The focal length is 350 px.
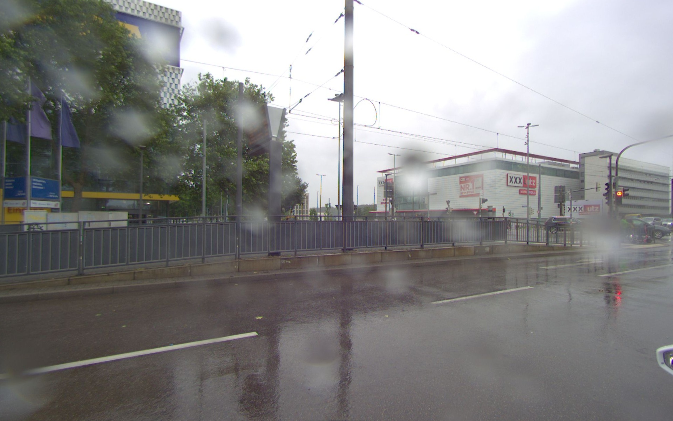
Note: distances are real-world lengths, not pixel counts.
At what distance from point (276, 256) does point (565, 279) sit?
14.0 m

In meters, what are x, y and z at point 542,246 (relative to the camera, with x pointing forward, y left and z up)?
(14.13, -8.31, -1.32)

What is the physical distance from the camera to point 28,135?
2874cm

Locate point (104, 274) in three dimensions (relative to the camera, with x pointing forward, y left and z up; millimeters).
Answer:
(6410, 4355, -1089)

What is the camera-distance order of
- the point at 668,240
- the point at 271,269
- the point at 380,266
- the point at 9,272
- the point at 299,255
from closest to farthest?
the point at 9,272
the point at 271,269
the point at 299,255
the point at 380,266
the point at 668,240

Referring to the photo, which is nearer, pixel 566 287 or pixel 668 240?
pixel 566 287

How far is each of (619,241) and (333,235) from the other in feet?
62.8

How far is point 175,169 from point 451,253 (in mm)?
31442

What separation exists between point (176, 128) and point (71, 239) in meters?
34.0

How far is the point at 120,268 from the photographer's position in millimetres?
6629

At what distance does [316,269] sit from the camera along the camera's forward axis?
324 inches

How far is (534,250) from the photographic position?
1307 centimetres

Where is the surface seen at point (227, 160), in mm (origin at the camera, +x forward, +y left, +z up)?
(35366, 11456, 5177)

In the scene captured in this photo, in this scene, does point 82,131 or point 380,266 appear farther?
point 82,131

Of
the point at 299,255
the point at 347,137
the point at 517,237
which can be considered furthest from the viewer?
the point at 517,237

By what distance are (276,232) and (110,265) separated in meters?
3.40

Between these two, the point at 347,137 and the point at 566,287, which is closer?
the point at 347,137

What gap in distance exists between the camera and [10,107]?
2125 centimetres

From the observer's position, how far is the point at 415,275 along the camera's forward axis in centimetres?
1042

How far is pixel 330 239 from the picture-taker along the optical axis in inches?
359

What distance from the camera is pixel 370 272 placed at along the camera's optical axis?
8905 millimetres

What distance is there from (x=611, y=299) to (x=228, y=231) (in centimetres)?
2275

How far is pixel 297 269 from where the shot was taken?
8.04 m
